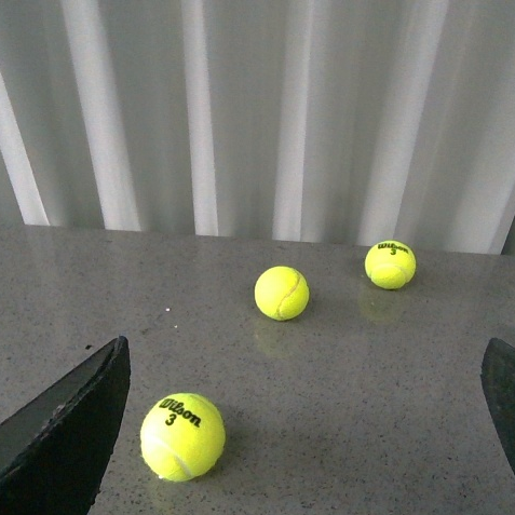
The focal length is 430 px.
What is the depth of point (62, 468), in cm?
7.2
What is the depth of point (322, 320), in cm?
54.3
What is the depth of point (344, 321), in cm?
54.3
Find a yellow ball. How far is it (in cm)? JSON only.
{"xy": [183, 429], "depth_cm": 32.4}
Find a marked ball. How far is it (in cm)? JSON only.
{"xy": [389, 263], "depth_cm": 58.7}
